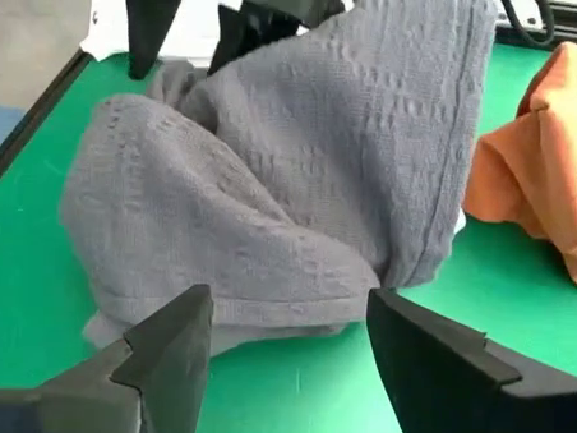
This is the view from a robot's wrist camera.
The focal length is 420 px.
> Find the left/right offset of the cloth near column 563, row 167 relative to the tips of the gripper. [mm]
175 mm right.
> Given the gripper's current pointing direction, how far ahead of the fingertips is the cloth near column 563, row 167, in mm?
147 mm.
